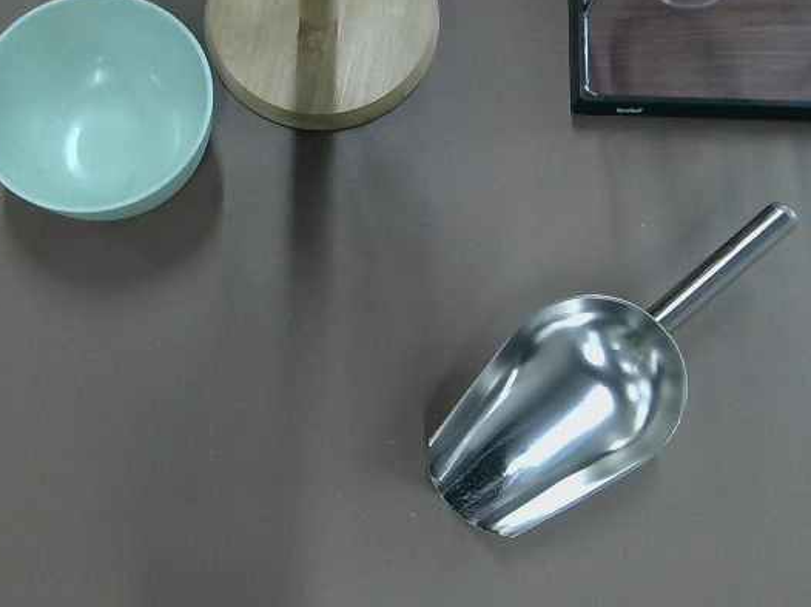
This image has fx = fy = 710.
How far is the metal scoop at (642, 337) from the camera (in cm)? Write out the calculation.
True span ≈ 24.1 cm
Opposite edges: (463, 516), (776, 204)
Apparent span = √((776 - 463)² + (516 - 204)²) = 442 px
Distance from the camera = focal length × true span / apparent span = 710 × 24.1 / 442 = 38.7 cm
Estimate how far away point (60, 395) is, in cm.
42.3
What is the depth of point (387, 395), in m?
0.423
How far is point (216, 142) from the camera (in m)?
0.453
